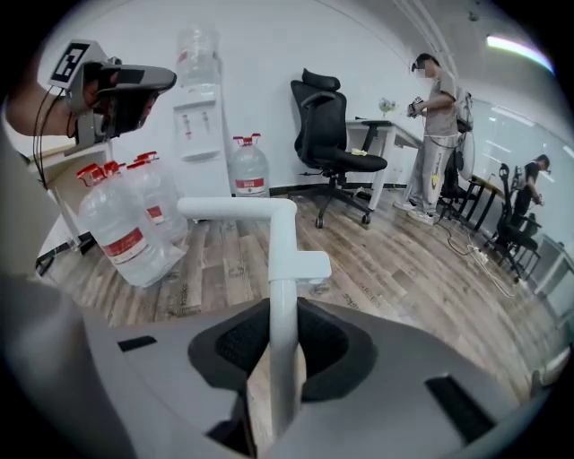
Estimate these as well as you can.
Input: Depth reading at the point at 305,110, in millimeters?
Output: 783
Input: Range to the point at 198,182, in millimeters?
Output: 706
Input: Camera distance of the point at 211,122, in millimeters?
Output: 566
Input: Distance of the point at 182,249 from the lens, in millimeters?
Output: 615
Input: Which would the camera see as farther away: the point at 356,304 or the point at 191,204?
Output: point at 356,304
Input: What depth would a depth sensor at the camera report for the point at 378,230, in millimeters?
Output: 825
Input: Calculate the distance from the point at 305,110 to the point at 182,249. In millimeters, please.
Output: 1198
